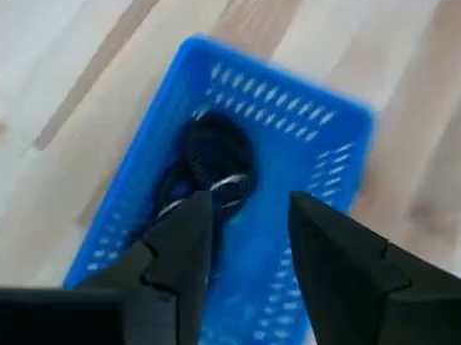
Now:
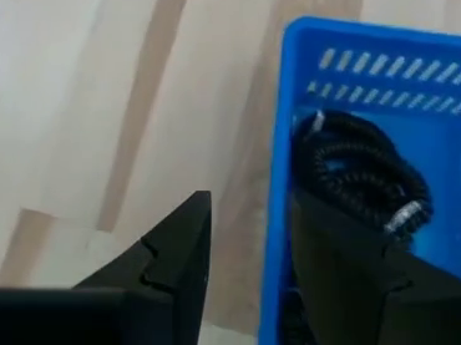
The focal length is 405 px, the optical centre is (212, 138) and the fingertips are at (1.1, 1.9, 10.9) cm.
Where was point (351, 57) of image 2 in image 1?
[231, 75]
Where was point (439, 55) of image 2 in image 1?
[288, 88]
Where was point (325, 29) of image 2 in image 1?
[212, 47]
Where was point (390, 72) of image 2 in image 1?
[260, 93]
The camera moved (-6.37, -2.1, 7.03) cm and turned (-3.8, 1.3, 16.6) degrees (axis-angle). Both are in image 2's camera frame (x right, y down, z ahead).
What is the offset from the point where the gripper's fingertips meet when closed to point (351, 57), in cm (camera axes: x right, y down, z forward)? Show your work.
In image 1: (231, 75)
Lens distortion: small
Corrected for the turn = (231, 75) rotated by (3.8, -1.3, -16.6) degrees = (199, 46)
Parallax in x = 199 - 351 = -152 px
Pixels from centre = 199 - 212 = -13 px
Depth = (focal length × move right - pixels from centre × move ahead) / parallax = (405 × (-6.37) - (-13) × 7.03) / (-152) = (-2579.85 - (-91.39)) / (-152) = -2488.46 / (-152) = 16.4 cm
Right of the camera = (x - centre x) × depth / focal length = (351 - 212) × 16.4 / 405 = 5.6 cm
Down from the camera = (y - centre y) × depth / focal length = (57 - 138) × 16.4 / 405 = -3.3 cm
From the fingertips = (right, down, depth) - fingertips = (5.6, -3.3, 16.4) - (1.1, 1.9, 10.9) = (4.5, -5.2, 5.5) cm
Would closing now pinch that exact spot? no
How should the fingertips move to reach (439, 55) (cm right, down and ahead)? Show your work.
In image 1: (288, 88)
Lens distortion: small
Corrected for the turn = (288, 88) rotated by (3.8, -1.3, -16.6) degrees = (258, 42)
Parallax in x = 258 - 439 = -181 px
Pixels from centre = 258 - 212 = 46 px
Depth = (focal length × move right - pixels from centre × move ahead) / parallax = (405 × (-6.37) - 46 × 7.03) / (-181) = (-2579.85 - 323.38) / (-181) = -2903.23 / (-181) = 16.0 cm
Right of the camera = (x - centre x) × depth / focal length = (439 - 212) × 16.0 / 405 = 9.0 cm
Down from the camera = (y - centre y) × depth / focal length = (55 - 138) × 16.0 / 405 = -3.3 cm
From the fingertips = (right, down, depth) - fingertips = (9.0, -3.3, 16.0) - (1.1, 1.9, 10.9) = (7.9, -5.2, 5.1) cm
Would closing now pinch that exact spot? no
